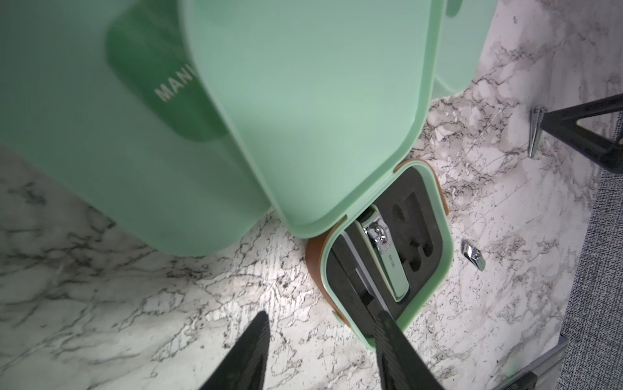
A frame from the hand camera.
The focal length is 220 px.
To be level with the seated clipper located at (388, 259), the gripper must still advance 5cm.
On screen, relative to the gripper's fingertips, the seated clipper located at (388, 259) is higher.
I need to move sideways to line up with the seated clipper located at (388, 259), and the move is 5cm right.
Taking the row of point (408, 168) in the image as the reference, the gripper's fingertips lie below it.
